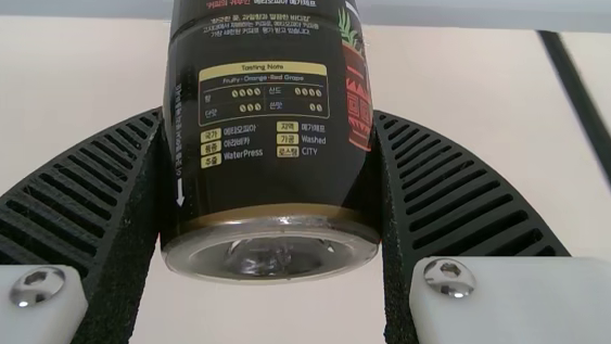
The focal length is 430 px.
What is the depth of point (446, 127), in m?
0.286
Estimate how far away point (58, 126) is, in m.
0.284
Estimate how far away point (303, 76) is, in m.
0.102
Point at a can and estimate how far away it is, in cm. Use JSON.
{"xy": [271, 193], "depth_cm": 9.1}
